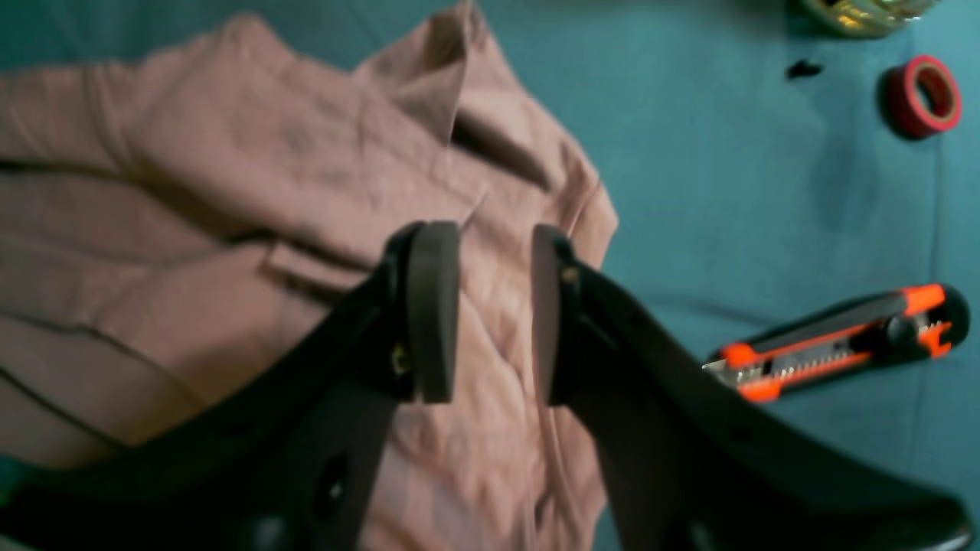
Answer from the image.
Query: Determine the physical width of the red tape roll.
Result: 4.3 cm
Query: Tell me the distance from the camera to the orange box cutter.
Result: 22.6 cm
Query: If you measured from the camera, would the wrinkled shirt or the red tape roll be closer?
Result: the wrinkled shirt
